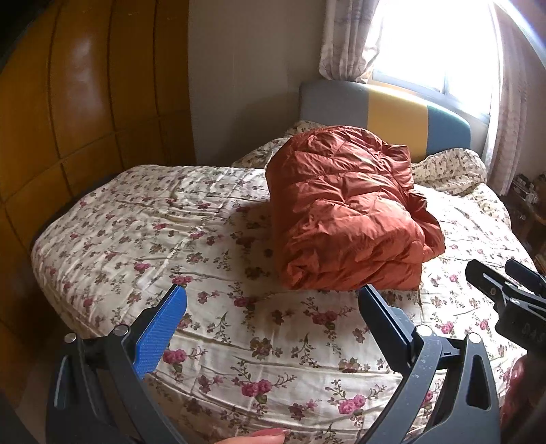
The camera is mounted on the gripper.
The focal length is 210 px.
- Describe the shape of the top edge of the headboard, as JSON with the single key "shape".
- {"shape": "curved"}
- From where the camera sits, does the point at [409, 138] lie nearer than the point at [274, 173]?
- No
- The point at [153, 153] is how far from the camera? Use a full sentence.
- The point at [153, 153] sits 123.2 centimeters from the camera.
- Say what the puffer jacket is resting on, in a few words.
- on the bed
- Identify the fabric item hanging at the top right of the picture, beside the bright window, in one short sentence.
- It is a patterned curtain.
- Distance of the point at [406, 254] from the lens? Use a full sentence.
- The depth of the point at [406, 254] is 23.1 centimeters.
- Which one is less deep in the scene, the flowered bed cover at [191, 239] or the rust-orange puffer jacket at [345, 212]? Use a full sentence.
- Looking at the flowered bed cover at [191, 239] and the rust-orange puffer jacket at [345, 212], the camera sits closer to the rust-orange puffer jacket.
